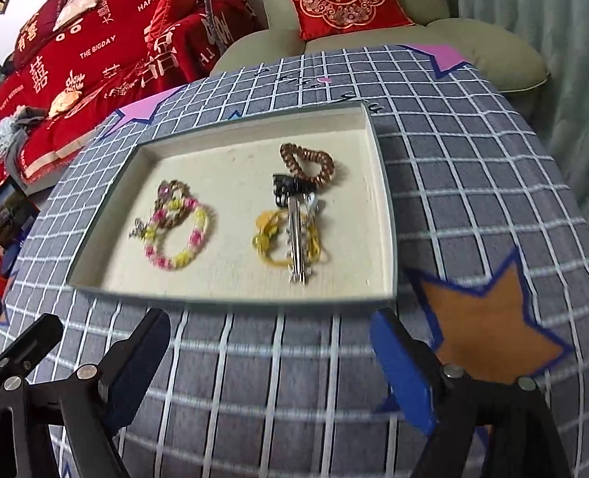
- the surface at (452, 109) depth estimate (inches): 11.9
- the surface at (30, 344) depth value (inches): 3.8
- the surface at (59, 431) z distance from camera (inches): 6.4
